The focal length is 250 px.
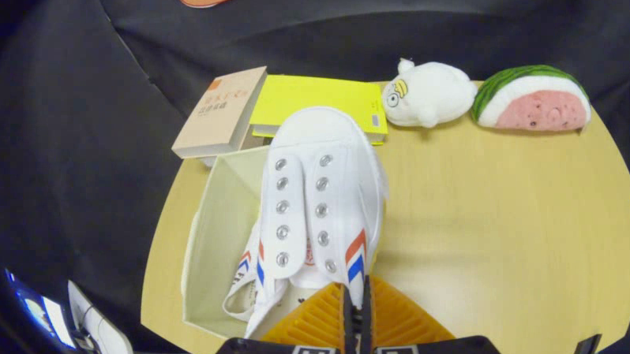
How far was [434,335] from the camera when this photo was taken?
0.072 meters

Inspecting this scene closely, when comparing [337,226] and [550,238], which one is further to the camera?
[550,238]

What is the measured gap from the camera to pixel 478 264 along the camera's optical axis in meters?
0.260

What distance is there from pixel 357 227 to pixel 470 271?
0.235 meters

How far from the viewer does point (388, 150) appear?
422mm

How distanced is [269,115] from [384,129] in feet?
0.683

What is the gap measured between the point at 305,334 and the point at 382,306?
0.041 meters

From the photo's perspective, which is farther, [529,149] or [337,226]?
[529,149]

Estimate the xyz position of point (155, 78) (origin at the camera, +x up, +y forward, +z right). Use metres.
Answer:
(0.433, 0.785, -0.658)

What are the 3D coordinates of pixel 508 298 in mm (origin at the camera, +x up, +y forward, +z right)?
(-183, 214, 235)

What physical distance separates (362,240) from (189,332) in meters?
0.363

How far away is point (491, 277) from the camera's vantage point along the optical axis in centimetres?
24.2

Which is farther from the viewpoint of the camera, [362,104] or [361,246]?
[362,104]

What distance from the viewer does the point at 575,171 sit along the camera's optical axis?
26.2 centimetres

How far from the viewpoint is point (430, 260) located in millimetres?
287

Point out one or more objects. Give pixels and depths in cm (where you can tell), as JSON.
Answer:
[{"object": "table", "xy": [508, 231], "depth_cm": 27.2}, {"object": "box", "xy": [217, 231]}, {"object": "shoe", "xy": [320, 191]}]

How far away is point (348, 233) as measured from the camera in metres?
0.137

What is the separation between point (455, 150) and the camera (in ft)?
1.259
